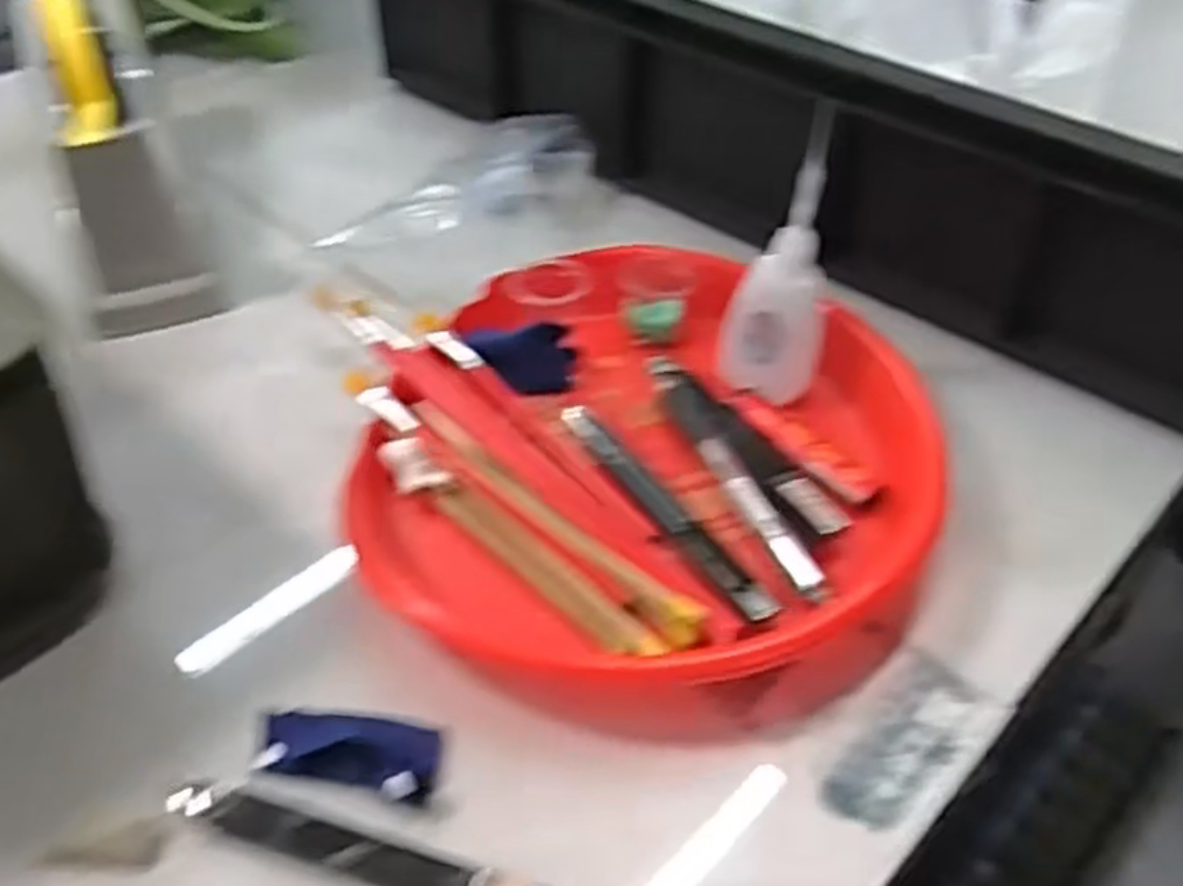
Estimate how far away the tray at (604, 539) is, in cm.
43.4
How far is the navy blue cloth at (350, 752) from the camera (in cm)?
34.9
